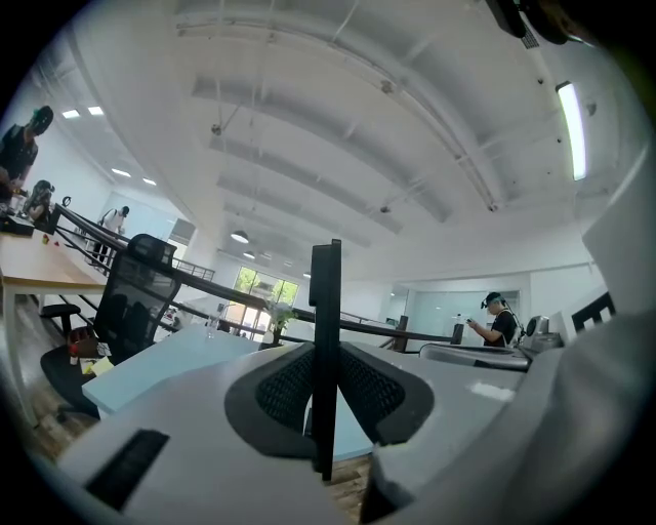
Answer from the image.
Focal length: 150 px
Question: From where this photo was taken, how far away is the surface at (278, 196), in feet?
Answer: Roughly 14.4 feet.

Question: the surface at (331, 287) further from lens than the surface at (211, 229)
Answer yes or no.
Answer: No.

Question: is the surface at (235, 152) behind the surface at (417, 179) depth-wise
Answer yes or no.
Answer: Yes.

Question: Please determine whether the surface at (457, 275) is closer to the camera than the surface at (337, 123). Answer yes or no.
Answer: No.

Question: I want to know how far the surface at (235, 152) is from the surface at (417, 179). [feet]
Answer: Roughly 13.1 feet.

Question: Using depth, how far is the surface at (278, 196) from the surface at (211, 229), in feet?
Answer: Roughly 10.3 feet.

